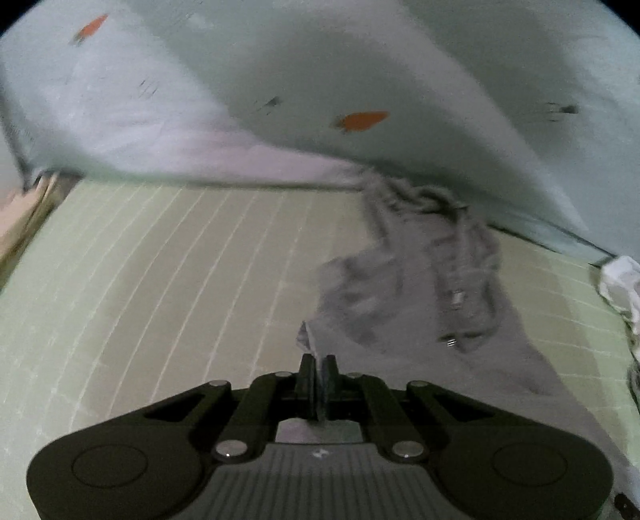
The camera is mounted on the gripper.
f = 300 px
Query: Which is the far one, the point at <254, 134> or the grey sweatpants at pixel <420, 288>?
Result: the point at <254, 134>
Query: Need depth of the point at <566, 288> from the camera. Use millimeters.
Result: ~380 millimeters
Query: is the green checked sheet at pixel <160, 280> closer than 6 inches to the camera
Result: no
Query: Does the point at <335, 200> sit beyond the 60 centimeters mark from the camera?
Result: no
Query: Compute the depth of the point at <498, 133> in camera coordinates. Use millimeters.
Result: ~302 millimeters
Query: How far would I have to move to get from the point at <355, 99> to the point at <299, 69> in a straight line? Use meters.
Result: ~0.080 meters
